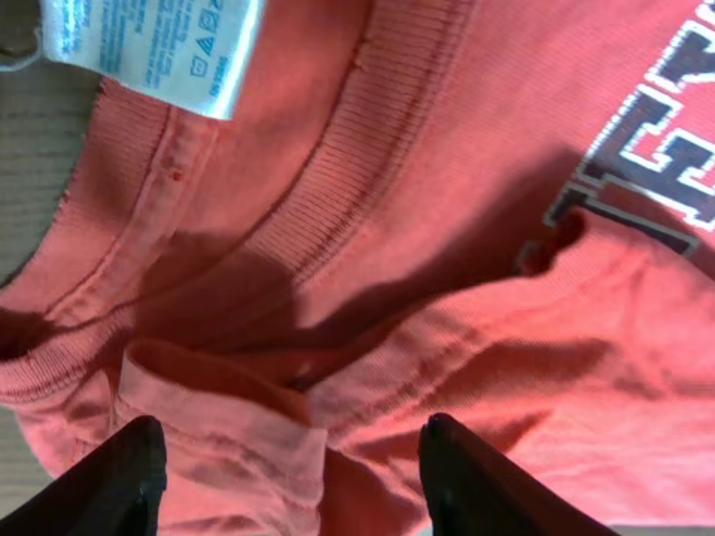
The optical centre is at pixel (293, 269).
**what's the x/y/z offset of the white label from the fingertips in centimetres? camera axes: x forward, y right, z down**
-1.0, -2.1, -7.4

